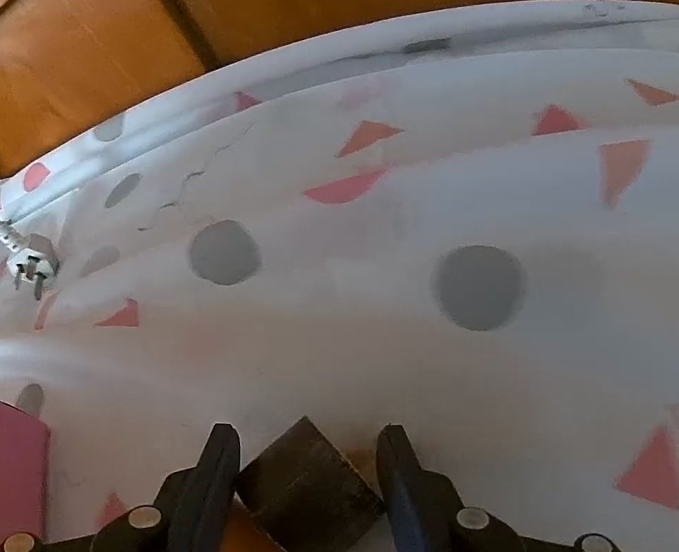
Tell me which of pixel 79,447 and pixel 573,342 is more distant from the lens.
Out of pixel 79,447 and pixel 573,342, the one further from the camera is pixel 79,447.
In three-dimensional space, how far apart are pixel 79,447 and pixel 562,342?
The distance of pixel 79,447 from pixel 562,342 is about 19.0 cm.
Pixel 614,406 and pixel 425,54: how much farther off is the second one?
Pixel 425,54 is farther from the camera than pixel 614,406 by 12.8 cm.
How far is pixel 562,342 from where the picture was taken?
Seen from the camera, pixel 562,342 lies at a depth of 12.3 cm.
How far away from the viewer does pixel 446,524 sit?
The depth of pixel 446,524 is 7.1 cm.
